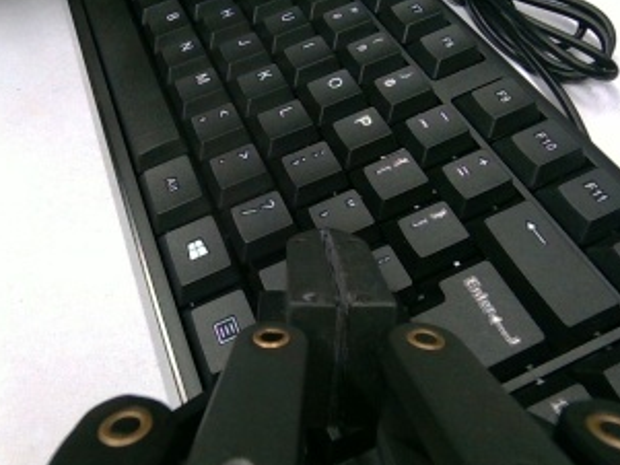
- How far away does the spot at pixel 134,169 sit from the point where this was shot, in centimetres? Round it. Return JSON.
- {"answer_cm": 14}
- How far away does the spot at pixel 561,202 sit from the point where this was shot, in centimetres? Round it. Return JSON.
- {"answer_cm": 12}
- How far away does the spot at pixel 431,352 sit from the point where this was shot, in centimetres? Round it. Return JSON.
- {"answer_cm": 6}
